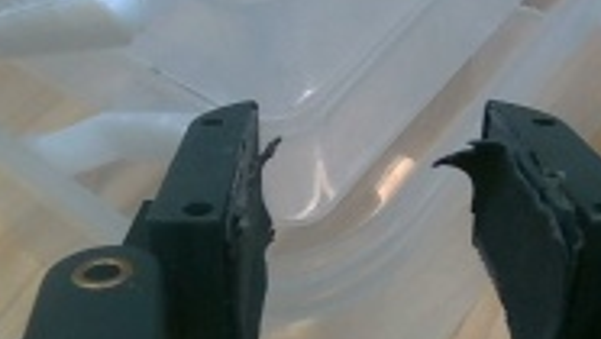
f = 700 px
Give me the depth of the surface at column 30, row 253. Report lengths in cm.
25.9cm
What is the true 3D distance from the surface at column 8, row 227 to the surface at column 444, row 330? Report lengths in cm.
16.7cm
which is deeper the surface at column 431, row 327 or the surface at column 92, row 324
the surface at column 431, row 327
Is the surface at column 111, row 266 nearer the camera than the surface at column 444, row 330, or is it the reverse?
the surface at column 111, row 266
